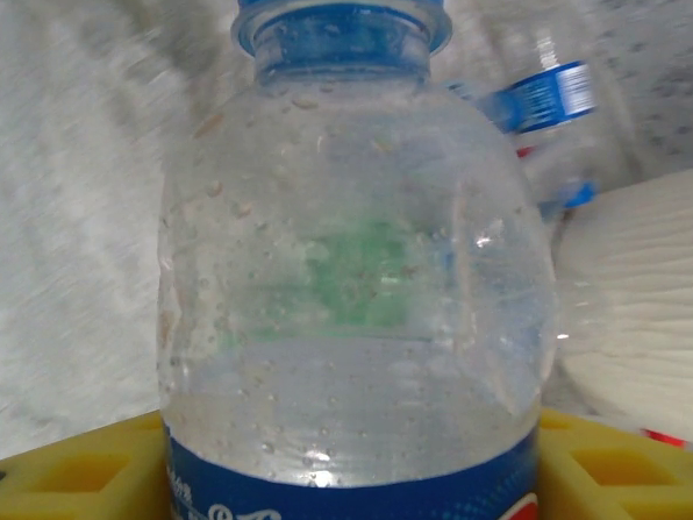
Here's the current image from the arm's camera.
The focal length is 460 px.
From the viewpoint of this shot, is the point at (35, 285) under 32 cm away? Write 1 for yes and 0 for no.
1
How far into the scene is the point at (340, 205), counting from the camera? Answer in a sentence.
It's about 6.5 cm away.
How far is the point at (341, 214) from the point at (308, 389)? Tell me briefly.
Somewhere around 2.4 cm.
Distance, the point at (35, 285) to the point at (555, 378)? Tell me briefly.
Straight line: 38.5 cm.
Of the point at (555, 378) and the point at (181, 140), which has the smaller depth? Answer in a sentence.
The point at (181, 140) is closer.
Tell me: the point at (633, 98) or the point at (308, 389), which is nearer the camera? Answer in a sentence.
The closer one is the point at (308, 389).
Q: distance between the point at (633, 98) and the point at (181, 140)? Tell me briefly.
Close to 49.7 cm.
